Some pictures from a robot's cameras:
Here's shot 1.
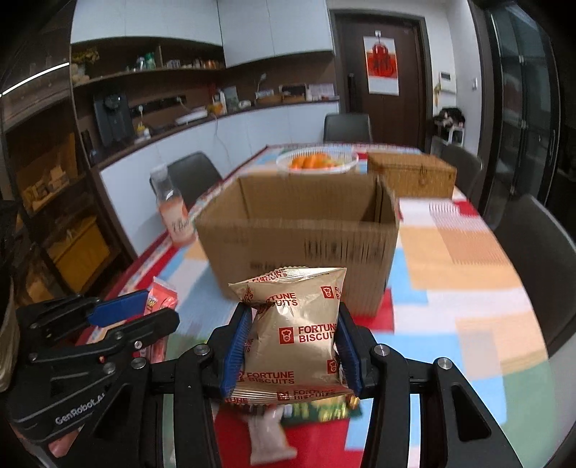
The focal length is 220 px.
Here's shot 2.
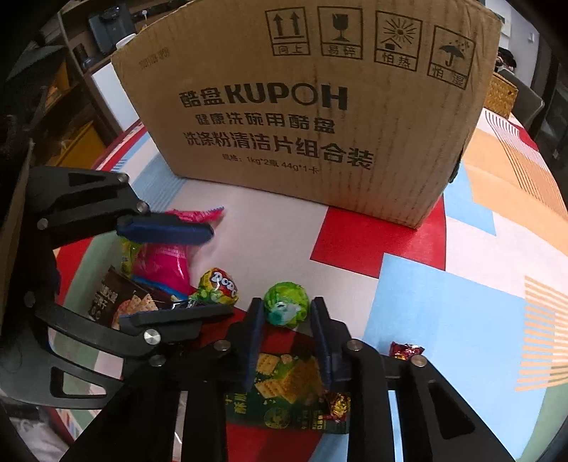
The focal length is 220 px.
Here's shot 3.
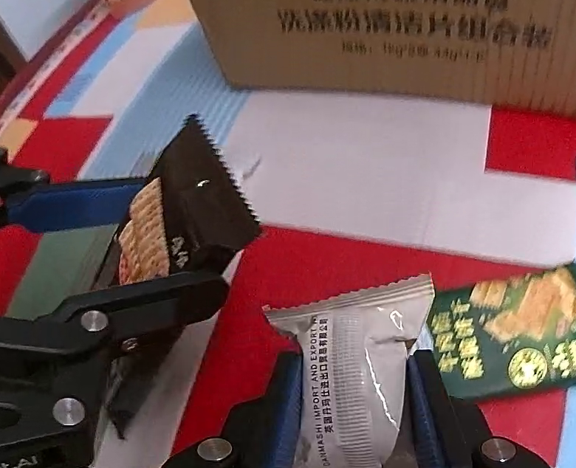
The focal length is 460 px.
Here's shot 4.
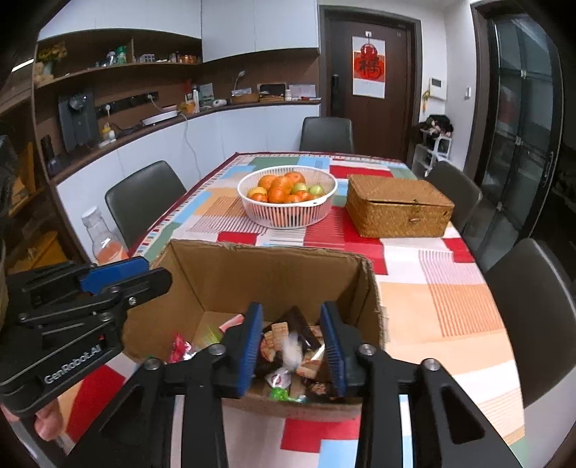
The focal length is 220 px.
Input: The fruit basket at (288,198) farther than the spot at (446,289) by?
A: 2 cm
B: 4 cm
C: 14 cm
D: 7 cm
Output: C
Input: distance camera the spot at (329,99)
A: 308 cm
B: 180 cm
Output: B
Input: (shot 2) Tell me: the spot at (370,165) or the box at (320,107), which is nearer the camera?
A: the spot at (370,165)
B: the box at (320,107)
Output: B
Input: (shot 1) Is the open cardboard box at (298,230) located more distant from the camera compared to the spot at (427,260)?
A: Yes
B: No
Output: B
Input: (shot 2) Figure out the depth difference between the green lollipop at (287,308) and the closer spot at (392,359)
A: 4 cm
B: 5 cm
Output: A
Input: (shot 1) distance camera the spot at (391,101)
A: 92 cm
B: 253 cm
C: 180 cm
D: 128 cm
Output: C
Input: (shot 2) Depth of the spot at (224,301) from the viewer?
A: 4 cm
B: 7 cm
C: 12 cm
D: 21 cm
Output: C
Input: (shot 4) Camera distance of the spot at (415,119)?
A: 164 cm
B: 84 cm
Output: A
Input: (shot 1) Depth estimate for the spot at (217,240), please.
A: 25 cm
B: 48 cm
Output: A
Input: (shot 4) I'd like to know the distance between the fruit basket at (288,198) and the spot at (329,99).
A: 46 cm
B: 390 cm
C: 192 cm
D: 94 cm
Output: C
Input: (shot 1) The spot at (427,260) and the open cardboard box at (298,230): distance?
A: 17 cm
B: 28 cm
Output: B
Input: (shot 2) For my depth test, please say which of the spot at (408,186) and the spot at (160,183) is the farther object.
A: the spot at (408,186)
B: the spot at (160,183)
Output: B
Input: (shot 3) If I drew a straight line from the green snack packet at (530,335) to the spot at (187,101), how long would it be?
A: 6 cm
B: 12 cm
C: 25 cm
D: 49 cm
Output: C
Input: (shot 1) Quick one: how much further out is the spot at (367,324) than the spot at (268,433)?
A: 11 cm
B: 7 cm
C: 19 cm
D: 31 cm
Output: A
